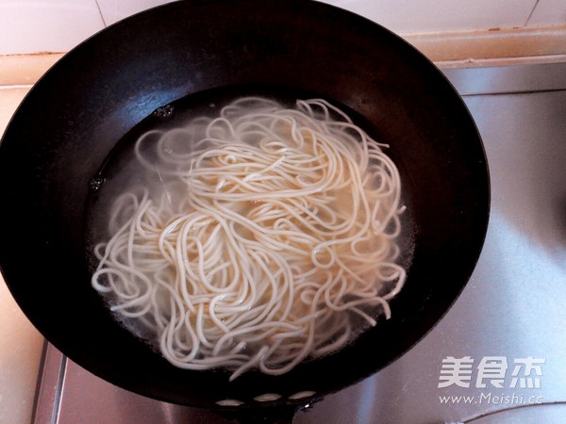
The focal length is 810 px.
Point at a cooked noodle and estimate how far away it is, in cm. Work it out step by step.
Location: (257, 236)
Edges: (109, 296), (398, 180)
Apparent size = sqrt((398 - 109)**2 + (296 - 180)**2) = 311 px
Real size ~ 20.0 cm
Depth = focal length * real size / apparent size = 810 * 20.0 / 311 = 52.1 cm
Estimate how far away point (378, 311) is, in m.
0.494
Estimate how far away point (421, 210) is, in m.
0.524
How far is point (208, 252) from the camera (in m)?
0.520
